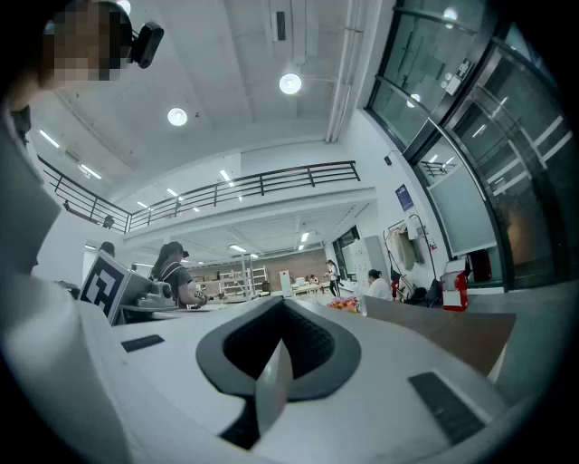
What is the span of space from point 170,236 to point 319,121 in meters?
6.083

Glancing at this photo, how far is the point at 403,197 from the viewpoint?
7.563ft

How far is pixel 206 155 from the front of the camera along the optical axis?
339.6 centimetres

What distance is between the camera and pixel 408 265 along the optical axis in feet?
7.172

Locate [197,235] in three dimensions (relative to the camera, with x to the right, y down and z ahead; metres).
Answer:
(-2.913, 0.125, 4.009)

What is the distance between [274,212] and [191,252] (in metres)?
4.061

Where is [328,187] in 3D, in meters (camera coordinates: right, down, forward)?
(1.118, -1.192, 3.530)

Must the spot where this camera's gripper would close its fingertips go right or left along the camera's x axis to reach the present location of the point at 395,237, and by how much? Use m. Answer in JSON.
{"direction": "right", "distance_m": 2.261}

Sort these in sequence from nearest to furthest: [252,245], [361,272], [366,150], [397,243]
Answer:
1. [397,243]
2. [366,150]
3. [361,272]
4. [252,245]

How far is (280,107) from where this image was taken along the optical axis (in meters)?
3.099

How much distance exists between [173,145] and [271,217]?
13.290 ft

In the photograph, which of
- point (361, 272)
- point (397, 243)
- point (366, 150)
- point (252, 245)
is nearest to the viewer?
point (397, 243)

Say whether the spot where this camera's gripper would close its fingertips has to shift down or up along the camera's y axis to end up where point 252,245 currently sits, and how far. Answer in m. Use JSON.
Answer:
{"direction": "down", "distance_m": 0.495}

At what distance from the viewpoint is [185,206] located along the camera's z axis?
3.878 meters

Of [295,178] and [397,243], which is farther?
[295,178]

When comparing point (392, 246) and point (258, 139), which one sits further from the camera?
point (258, 139)

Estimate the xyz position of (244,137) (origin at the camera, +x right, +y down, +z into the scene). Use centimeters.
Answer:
(-126.1, -278.0, 351.3)

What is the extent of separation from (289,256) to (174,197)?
16.479ft

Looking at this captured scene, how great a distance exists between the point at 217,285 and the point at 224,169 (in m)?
4.003

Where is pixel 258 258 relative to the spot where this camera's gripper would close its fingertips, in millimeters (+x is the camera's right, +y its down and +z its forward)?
(-1287, 1166, 5868)

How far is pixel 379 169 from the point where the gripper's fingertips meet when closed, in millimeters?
3789

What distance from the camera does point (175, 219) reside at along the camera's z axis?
3.665m

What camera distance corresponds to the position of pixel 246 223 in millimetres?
3826

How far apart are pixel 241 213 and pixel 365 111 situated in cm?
440.2

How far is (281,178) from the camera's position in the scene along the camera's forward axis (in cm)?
381.0

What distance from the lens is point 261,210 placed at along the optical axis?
12.134ft

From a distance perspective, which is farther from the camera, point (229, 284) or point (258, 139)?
point (229, 284)
